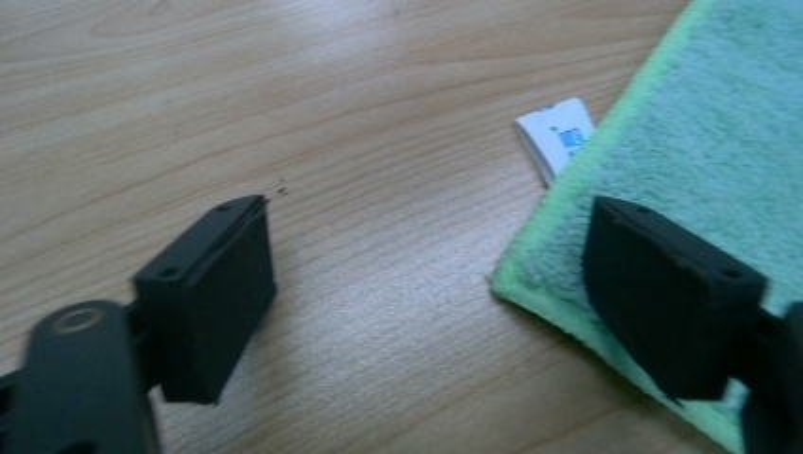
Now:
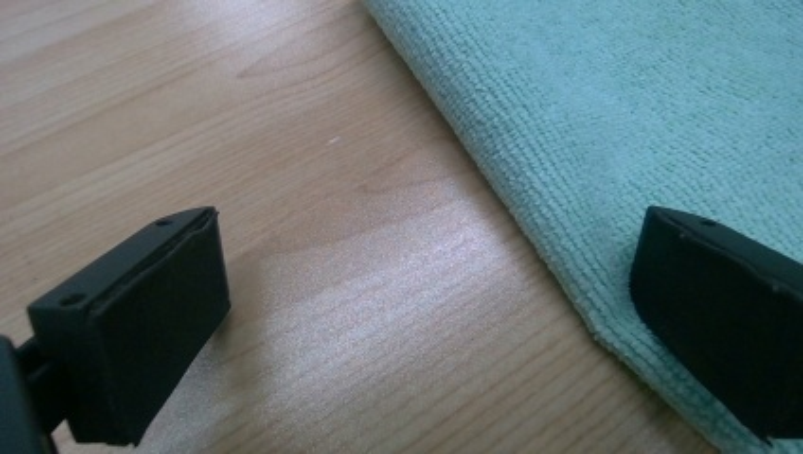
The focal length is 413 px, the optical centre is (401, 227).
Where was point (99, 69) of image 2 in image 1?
out of view
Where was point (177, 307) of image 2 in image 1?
on the gripper
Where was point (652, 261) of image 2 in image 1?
on the gripper
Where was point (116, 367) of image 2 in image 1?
on the gripper
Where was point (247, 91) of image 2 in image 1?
out of view
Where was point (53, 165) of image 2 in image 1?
out of view
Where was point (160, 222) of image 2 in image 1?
on the gripper
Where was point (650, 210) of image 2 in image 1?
on the gripper
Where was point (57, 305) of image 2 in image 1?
on the gripper
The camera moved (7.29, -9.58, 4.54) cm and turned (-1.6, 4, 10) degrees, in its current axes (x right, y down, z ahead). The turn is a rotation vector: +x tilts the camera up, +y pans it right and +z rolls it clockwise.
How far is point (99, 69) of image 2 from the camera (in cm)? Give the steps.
Same point in image 1: out of view, so can't triangulate
Estimated depth: about 12.7 cm
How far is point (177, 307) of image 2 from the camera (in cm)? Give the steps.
Same point in image 1: it moves with the camera, so can't triangulate
Estimated depth: about 6.8 cm
